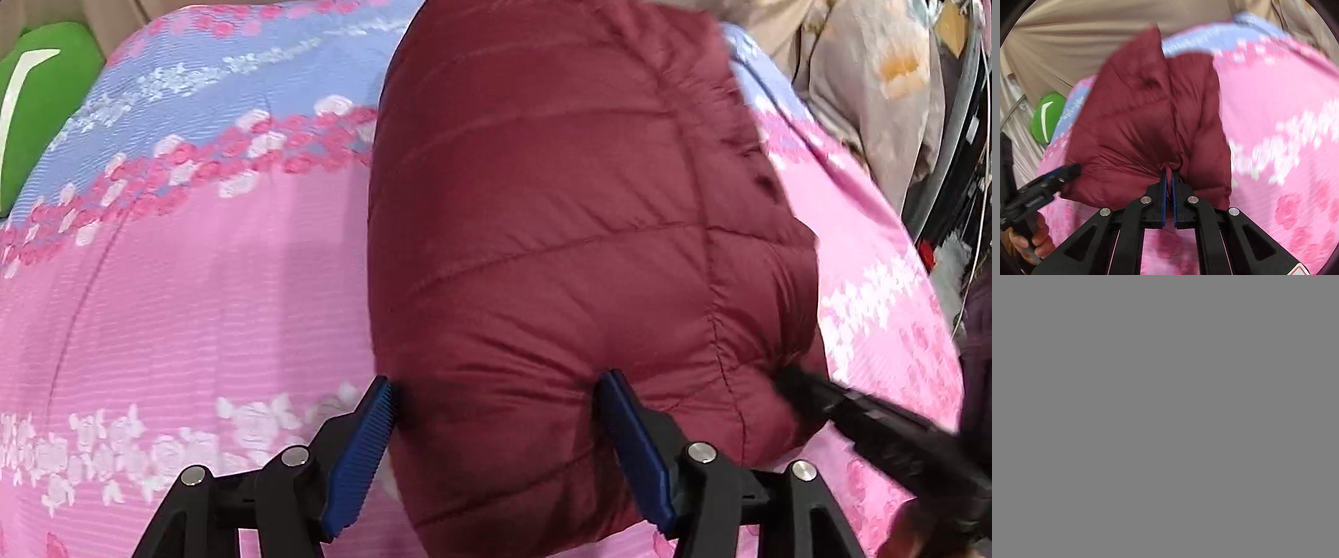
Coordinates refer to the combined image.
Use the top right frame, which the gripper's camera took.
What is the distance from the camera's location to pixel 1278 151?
0.106 m

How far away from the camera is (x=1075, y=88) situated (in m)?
0.570

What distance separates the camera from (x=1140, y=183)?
125 millimetres

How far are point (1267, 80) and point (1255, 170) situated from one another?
7.10 inches

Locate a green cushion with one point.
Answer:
[1046,118]

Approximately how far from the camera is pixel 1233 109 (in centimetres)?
17.0

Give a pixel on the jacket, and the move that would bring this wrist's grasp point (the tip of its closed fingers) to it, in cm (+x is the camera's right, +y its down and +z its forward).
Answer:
[1148,118], offset (-2.4, -6.1, 0.6)

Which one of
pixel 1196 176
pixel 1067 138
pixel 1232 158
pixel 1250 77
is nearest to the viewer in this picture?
pixel 1196 176

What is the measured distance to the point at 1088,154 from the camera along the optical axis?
0.482ft

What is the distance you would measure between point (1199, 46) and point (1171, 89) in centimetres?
30.4

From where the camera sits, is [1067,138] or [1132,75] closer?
[1132,75]

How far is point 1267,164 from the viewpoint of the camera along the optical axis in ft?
0.345

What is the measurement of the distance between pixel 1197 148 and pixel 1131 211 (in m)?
0.077

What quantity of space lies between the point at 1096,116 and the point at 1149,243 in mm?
172

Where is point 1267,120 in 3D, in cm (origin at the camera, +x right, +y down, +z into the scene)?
(12.7, -2.8, 13.4)

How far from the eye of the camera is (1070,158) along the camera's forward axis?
15.4cm

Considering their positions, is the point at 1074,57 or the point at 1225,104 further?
the point at 1074,57

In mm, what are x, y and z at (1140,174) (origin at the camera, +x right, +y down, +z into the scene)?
(-31, 34, 133)

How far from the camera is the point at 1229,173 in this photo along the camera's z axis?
0.103 metres
